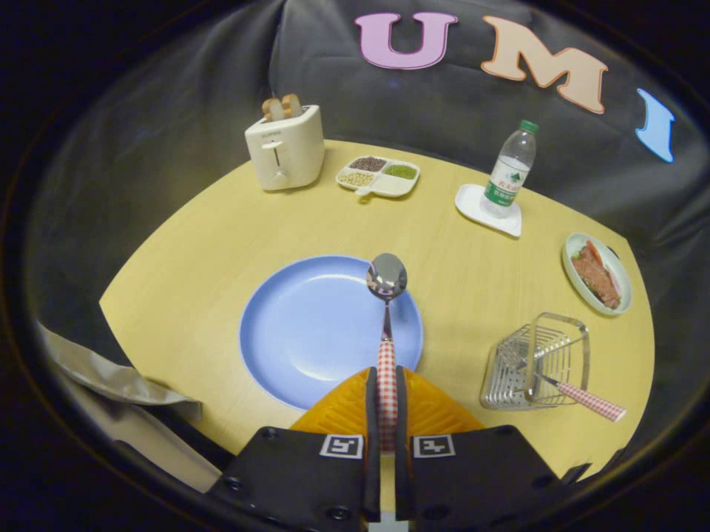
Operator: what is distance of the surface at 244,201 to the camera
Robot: ~18.7 in
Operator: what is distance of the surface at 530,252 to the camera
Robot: ~13.7 in
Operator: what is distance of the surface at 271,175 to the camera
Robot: ~17.3 in
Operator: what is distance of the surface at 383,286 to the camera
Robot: ~8.4 in
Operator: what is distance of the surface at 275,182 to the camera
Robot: ~17.9 in
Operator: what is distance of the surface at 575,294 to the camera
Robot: ~11.2 in
